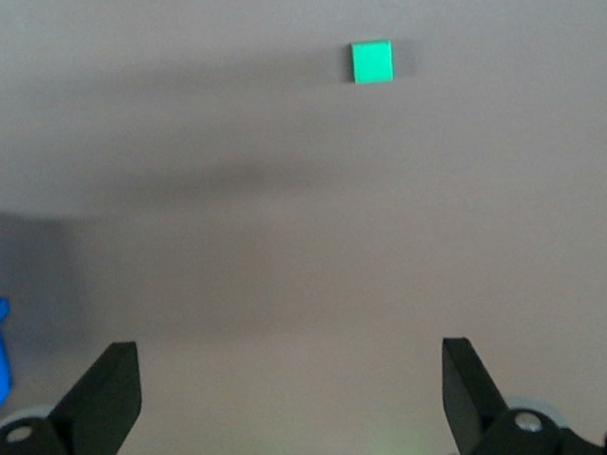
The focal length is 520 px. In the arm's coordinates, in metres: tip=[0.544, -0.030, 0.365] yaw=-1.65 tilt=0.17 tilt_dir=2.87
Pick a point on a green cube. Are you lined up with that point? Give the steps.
Green cube: pixel (372, 61)
Where the gripper would land: (322, 116)
Offset right in the picture ≈ 0.047 m
Offset up in the picture ≈ 0.057 m
Picture right, in the arm's axes = (cos(yaw), sin(yaw)) = (cos(-1.65), sin(-1.65)) = (-0.079, -0.997)
Picture up, in the arm's axes = (-sin(yaw), cos(yaw)) = (0.997, -0.079)
Move = offset right * picture right + offset up * picture up = 0.047 * (-0.079, -0.997) + 0.057 * (0.997, -0.079) = (0.053, -0.051) m
Target = tip + move = (0.544, -0.030) + (0.053, -0.051) = (0.597, -0.081) m
Distance to move = sqrt(0.053^2 + (-0.051)^2) = 0.074 m
Lined up (within 0.02 m)? 0.074 >= 0.02, so no
